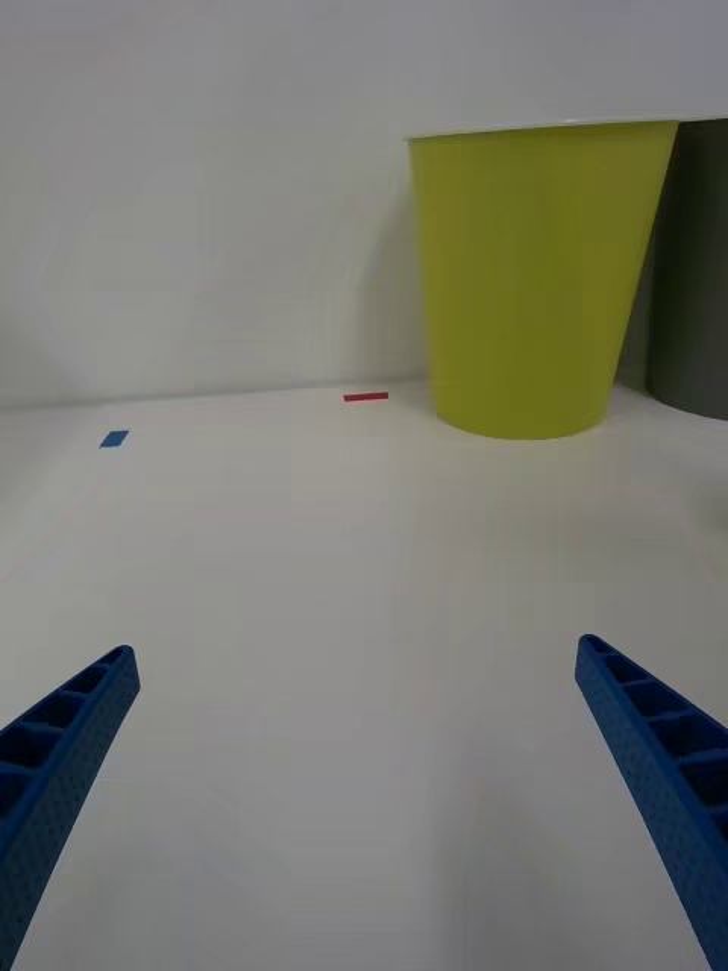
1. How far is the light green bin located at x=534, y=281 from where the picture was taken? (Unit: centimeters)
The depth is 43.7 centimeters.
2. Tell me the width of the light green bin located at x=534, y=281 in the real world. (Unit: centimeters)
Somewhere near 17.2 centimeters.
